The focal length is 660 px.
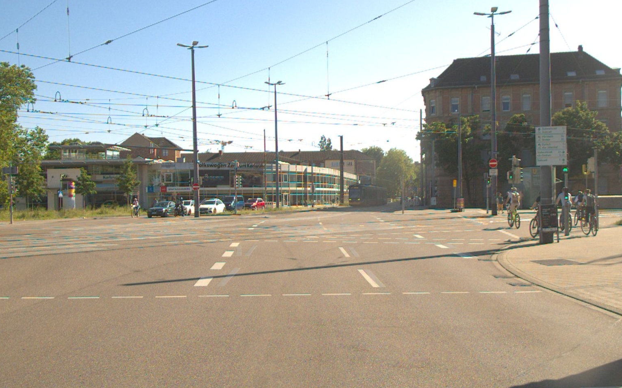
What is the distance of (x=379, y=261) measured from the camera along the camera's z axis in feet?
55.1

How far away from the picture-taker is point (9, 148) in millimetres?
71190

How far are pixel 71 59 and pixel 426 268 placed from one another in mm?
12090

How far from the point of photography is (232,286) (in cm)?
1199

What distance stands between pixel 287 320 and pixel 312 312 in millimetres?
670

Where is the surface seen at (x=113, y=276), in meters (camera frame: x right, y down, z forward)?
(-4.06, 1.63, 13.45)

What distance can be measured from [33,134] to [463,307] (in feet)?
249

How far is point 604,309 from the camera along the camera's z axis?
9.75 metres

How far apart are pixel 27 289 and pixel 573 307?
9.04m

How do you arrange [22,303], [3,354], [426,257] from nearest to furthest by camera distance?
[3,354] → [22,303] → [426,257]

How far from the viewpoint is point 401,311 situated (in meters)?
9.34

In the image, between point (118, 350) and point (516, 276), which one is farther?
point (516, 276)

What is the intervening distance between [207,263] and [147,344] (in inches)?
360

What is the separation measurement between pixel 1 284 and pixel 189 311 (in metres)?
4.90

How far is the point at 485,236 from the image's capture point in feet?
84.8

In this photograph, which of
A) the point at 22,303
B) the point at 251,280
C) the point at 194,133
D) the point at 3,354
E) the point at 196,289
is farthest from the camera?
the point at 194,133

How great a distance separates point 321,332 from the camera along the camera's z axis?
7733 mm

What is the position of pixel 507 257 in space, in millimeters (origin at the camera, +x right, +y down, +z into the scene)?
(5306, 1640, 17957)

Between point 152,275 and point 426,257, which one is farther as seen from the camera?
point 426,257

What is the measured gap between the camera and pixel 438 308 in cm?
975

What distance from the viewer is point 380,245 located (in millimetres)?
21973

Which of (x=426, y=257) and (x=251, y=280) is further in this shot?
(x=426, y=257)

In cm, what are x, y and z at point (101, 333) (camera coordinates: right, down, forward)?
(-244, 155, 759)
